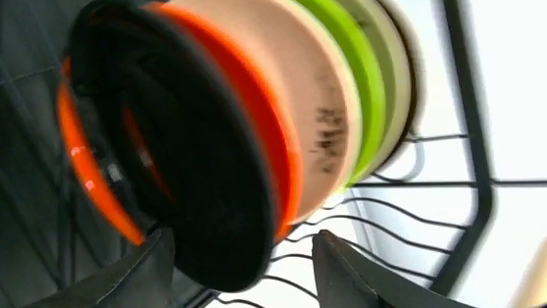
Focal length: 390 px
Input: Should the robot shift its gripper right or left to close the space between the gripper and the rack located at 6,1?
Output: left
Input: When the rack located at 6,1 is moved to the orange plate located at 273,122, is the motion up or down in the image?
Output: down
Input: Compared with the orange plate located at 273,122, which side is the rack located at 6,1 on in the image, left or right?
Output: left
